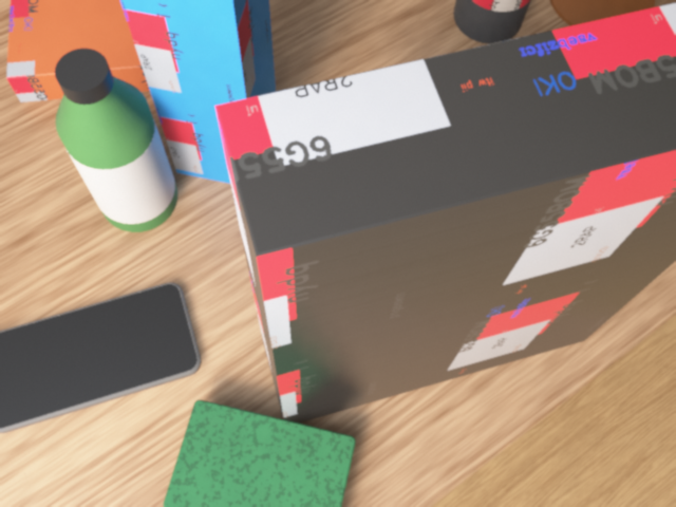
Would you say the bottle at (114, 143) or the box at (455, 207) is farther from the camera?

bottle

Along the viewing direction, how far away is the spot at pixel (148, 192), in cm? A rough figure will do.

52

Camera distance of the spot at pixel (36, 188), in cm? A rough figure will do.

57

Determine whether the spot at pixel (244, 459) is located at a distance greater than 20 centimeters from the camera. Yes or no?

yes

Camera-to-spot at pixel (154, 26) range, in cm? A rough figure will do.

42

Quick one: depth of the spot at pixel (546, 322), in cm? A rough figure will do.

45

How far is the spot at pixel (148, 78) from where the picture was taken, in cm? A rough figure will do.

47

